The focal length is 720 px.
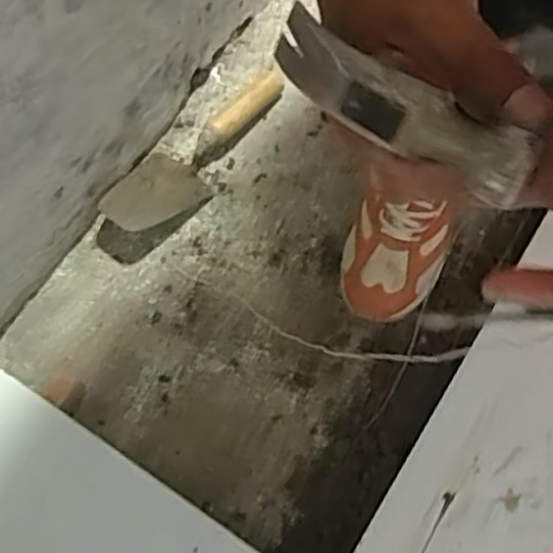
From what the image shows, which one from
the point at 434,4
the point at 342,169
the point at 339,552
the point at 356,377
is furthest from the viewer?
the point at 342,169

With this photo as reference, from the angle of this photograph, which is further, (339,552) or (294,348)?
(294,348)

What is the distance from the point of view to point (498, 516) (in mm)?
723

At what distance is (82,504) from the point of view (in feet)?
2.460

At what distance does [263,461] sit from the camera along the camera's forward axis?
782mm

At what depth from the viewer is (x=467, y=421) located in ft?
2.490

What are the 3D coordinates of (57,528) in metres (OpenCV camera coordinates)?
(-0.230, 0.265, 0.737)

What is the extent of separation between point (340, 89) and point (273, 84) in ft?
2.251

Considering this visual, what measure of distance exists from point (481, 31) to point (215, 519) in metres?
0.602

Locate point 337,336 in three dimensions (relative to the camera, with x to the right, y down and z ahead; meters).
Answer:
(0.069, 0.069, 0.838)

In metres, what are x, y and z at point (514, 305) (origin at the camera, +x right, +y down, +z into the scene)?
(0.076, 0.009, 0.242)

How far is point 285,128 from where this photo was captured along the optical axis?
3.056ft

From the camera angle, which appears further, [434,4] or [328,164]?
[328,164]

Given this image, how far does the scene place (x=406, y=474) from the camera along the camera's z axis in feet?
2.414

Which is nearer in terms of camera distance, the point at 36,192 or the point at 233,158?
the point at 36,192

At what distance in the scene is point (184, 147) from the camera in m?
0.922

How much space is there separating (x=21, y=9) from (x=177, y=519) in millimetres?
518

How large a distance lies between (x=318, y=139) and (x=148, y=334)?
32.9 cm

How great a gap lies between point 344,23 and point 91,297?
1.971 ft

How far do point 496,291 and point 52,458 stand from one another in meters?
0.632

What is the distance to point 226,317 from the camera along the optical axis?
2.756 ft

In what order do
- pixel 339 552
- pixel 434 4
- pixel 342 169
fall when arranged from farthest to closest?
pixel 342 169 → pixel 339 552 → pixel 434 4

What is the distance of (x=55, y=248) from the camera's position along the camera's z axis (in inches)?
32.37
